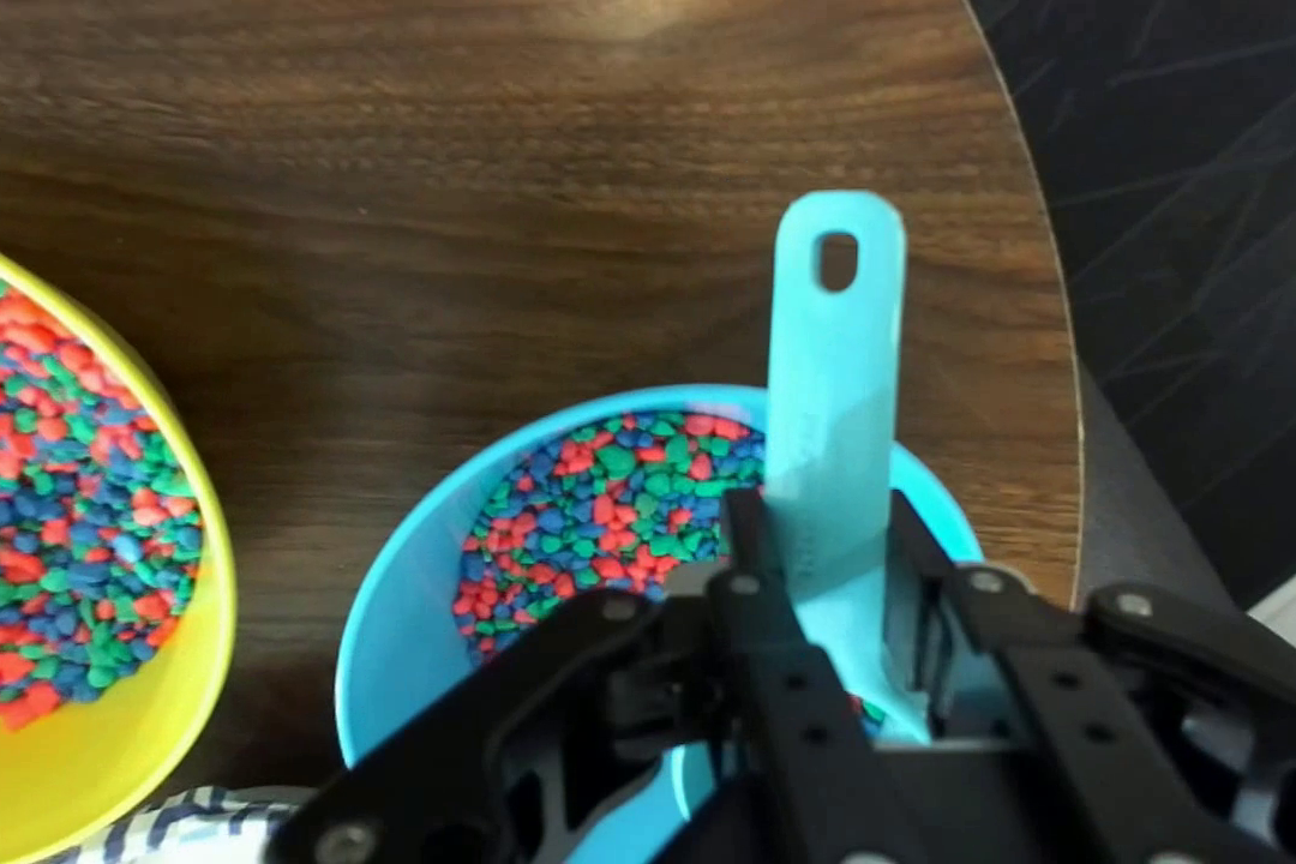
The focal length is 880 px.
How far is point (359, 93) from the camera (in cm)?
22.7
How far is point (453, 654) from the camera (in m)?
0.267
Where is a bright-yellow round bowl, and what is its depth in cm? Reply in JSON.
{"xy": [0, 793], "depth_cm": 23.2}
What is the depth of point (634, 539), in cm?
26.8
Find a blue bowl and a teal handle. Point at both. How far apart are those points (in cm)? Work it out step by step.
Blue bowl: at (406, 664), depth ~ 24.4 cm
Teal handle: at (832, 379), depth ~ 15.1 cm
Offset in the image plane ~ 12.4 cm
Depth offset = 24.4 - 15.1 = 9.3 cm
Total distance = sqrt(offset in the image plane**2 + depth offset**2) = sqrt(12.4**2 + 9.3**2) = 15.5 cm
